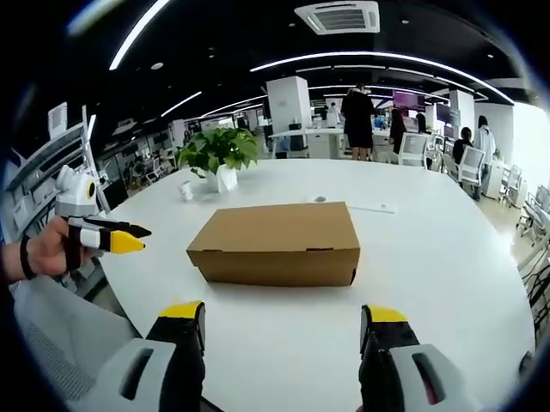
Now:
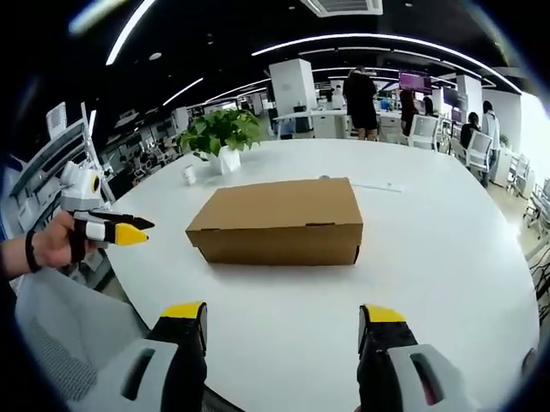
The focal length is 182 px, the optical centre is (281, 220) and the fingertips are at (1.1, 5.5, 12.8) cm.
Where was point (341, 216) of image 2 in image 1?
[339, 241]
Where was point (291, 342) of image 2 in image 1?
[291, 359]
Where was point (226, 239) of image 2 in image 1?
[227, 260]
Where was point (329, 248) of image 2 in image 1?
[327, 271]
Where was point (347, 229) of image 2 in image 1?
[345, 254]
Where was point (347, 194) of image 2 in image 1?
[344, 218]
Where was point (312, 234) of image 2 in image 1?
[311, 258]
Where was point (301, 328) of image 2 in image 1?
[301, 345]
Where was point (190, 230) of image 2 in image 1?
[191, 250]
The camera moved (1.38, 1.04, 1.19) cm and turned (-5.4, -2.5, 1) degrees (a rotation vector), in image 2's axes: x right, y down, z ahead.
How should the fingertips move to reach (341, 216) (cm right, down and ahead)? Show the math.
In image 1: (339, 241)
Lens distortion: small
With the camera's turn undone = (339, 241) rotated by (5.4, 2.5, -1) degrees = (348, 223)
Parallax in x = 348 − 341 = 7 px, too small to triangulate
Depth by eye ≈ 24.9 cm
Right of the camera ≈ 8.5 cm
Down from the camera ≈ -0.6 cm
Offset = (right, down, depth) − fingertips = (8.5, -0.6, 24.9) − (1.1, 5.5, 12.8) = (7.4, -6.1, 12.1) cm
Would closing now pinch that exact spot? no
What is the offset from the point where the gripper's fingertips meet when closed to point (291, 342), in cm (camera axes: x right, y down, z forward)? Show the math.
In image 1: (291, 359)
Lens distortion: too large to triangulate
Depth by eye ≈ 19.8 cm
Right of the camera ≈ 1.3 cm
Down from the camera ≈ 16.0 cm
Offset = (right, down, depth) − fingertips = (1.3, 16.0, 19.8) − (1.1, 5.5, 12.8) = (0.2, 10.5, 7.0) cm
Would closing now pinch that exact spot? no
